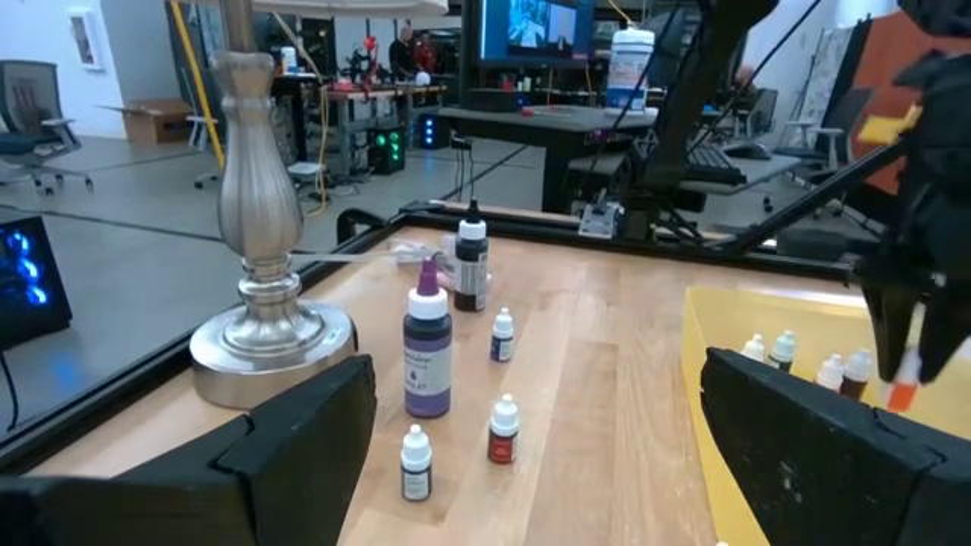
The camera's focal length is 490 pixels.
**Question:** Is the pale whitish cap at (857, 372) in the direction the gripper goes when it moves right in the camera image?
**Answer:** Yes

**Question:** If y coordinates were measured upward from the bottom edge of the photo, which of the small bottle at (416, 446) or the purple bottle at (427, 319) would have the smaller y?
**Answer:** The small bottle

**Question:** Pick the item nearer the photo's left edge: the pale whitish cap at (857, 372) or the small bottle at (416, 446)?
**Answer:** The small bottle

**Question:** Which of the purple bottle at (427, 319) or the small bottle at (416, 446) leaves more empty space between itself and the bottom of the image?
**Answer:** The purple bottle

